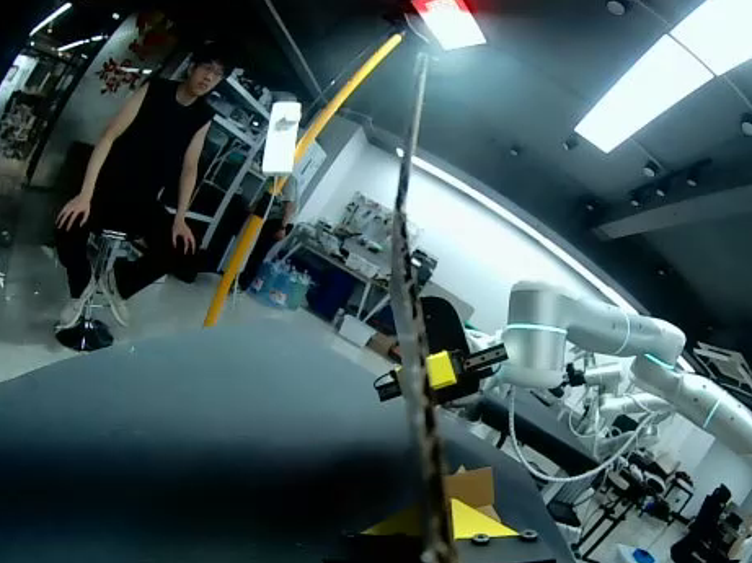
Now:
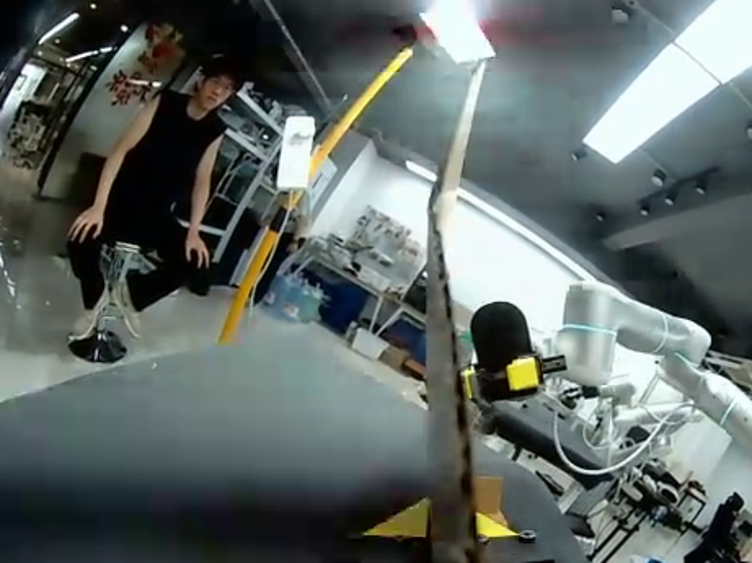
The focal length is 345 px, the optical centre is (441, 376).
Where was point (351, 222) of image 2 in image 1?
[340, 209]
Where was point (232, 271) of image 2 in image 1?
[220, 258]
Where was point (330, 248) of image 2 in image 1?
[318, 235]
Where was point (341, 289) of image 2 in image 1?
[329, 276]
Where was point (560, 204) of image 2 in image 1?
[550, 193]
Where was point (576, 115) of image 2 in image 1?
[567, 104]
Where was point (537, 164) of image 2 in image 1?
[528, 152]
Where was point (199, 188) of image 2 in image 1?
[187, 175]
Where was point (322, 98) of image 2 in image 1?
[312, 84]
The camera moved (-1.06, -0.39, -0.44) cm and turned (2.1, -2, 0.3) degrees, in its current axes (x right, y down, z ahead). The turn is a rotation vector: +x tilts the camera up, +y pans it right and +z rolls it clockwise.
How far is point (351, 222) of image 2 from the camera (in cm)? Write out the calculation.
In image 1: (340, 209)
Lens distortion: too large to triangulate
Estimated depth ~ 465.4 cm
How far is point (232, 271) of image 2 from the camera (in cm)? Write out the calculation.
In image 1: (220, 258)
Lens distortion: too large to triangulate
Estimated depth ~ 321.6 cm
